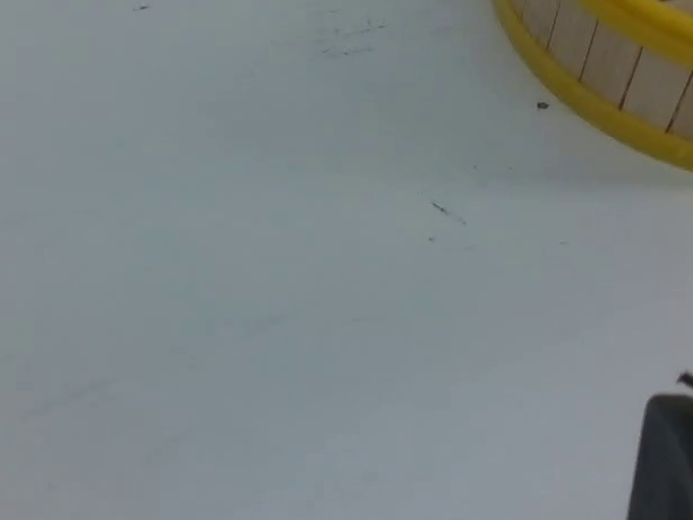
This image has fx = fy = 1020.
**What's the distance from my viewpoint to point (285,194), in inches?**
Maybe 15 inches.

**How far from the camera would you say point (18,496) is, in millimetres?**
It's about 325 millimetres away.

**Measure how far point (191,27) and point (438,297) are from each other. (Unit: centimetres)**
It comes to 16 centimetres.

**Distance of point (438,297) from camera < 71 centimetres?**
Yes.

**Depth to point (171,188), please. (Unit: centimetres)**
Depth: 38 centimetres.

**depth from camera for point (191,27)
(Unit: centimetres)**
About 42 centimetres from the camera.

